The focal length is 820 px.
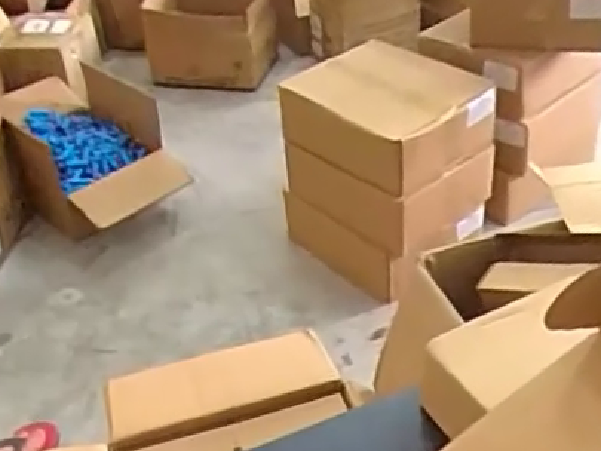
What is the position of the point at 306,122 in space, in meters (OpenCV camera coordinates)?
(0.011, -0.201, 1.604)

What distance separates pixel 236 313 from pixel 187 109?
835mm

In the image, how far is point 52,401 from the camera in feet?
4.961

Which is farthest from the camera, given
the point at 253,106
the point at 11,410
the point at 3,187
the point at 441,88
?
the point at 253,106

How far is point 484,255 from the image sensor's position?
110.2cm

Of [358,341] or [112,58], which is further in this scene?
[112,58]

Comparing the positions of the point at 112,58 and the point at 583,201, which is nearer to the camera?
the point at 583,201

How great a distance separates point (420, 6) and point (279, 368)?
1362 millimetres

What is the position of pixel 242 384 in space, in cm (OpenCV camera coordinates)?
(-8.3, 22.8, 117.1)

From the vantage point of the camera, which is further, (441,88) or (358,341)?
(441,88)

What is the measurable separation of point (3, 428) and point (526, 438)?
1.237m

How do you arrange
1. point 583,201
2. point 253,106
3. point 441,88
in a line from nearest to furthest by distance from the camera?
point 583,201 < point 441,88 < point 253,106

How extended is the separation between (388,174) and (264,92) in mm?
925

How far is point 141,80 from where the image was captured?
252.7 centimetres

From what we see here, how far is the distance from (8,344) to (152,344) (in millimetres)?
305

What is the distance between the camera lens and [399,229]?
60.67 inches

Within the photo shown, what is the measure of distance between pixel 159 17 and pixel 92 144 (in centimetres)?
55.1

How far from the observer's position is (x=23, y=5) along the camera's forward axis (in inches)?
84.02

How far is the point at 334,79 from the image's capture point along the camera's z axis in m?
1.636

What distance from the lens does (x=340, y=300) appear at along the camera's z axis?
5.367ft

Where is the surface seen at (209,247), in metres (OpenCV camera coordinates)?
(-0.201, 0.048, 1.815)

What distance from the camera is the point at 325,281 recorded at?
1679mm

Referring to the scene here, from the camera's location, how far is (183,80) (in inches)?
93.39
